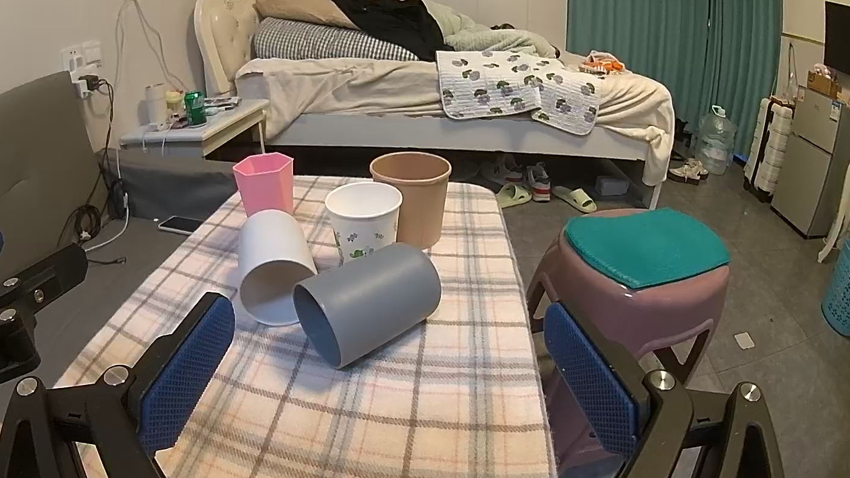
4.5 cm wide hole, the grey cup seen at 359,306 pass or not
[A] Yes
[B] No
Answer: [B]
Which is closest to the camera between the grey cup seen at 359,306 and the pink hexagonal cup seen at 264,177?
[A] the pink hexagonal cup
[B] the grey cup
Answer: [B]
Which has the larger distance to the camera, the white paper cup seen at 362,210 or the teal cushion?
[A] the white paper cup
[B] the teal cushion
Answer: [B]
